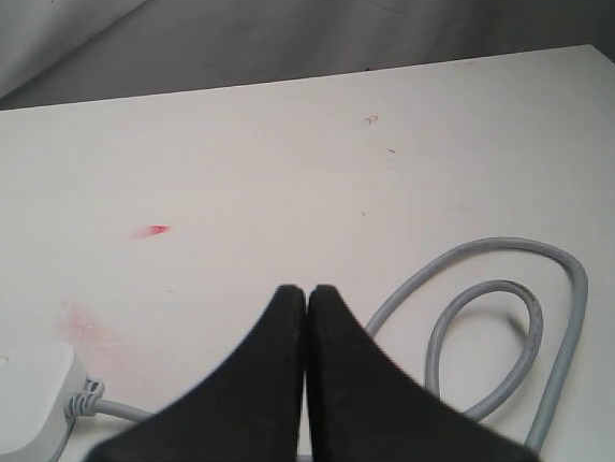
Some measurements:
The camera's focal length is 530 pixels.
**Tell me the distance between the camera and the spot at pixel 101,127. Use inches. Tell me briefly.**
24.3 inches, roughly.

**What's the z-distance of the spot at pixel 278,337 from the camera, in inches? Tell me briefly.**
Approximately 3.6 inches.

**The spot at pixel 596,283 or the spot at pixel 400,157: which one is nearer the camera? Tell me briefly.**
Going with the spot at pixel 596,283.

**Please tell me the depth of the spot at pixel 512,352 as seen from the camera. Use inches. Tell me briefly.**
Estimated at 12.7 inches.

**How far off is the spot at pixel 400,157 from the spot at pixel 512,352, in inches? Answer in a sentence.**
My estimate is 9.0 inches.

